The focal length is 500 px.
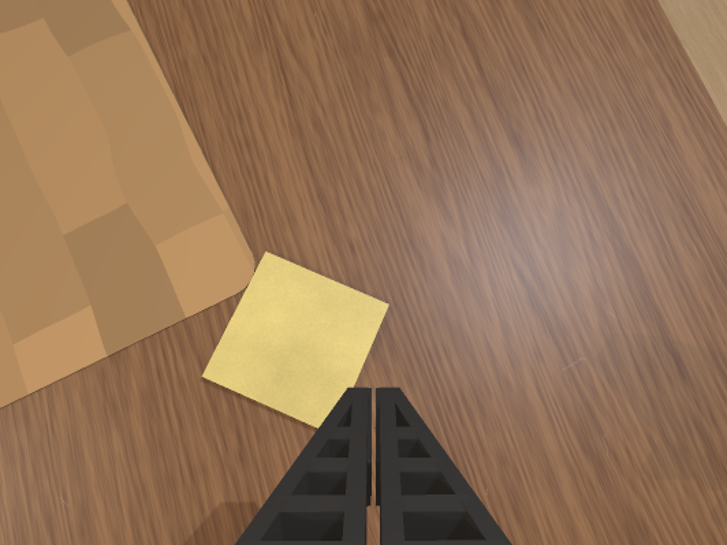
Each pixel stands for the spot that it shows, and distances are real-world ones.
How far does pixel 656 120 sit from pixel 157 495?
0.880 feet

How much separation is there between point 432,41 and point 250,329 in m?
0.160

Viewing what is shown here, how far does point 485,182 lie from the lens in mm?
225

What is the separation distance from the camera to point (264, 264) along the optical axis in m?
0.208

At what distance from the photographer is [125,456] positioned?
7.52 inches

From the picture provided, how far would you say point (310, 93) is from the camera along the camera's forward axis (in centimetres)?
23.4

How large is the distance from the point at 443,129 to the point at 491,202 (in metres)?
0.041

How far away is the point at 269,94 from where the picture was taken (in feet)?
0.765

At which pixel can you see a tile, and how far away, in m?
[295, 340], 0.200 m

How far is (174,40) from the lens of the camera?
9.42 inches

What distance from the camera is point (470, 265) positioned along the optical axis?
214 mm

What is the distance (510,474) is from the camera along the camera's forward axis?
19.2 cm

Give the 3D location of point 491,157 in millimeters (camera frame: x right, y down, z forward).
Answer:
(58, -52, 228)

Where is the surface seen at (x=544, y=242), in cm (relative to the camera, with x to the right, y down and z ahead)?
(7.9, -1.3, 21.8)
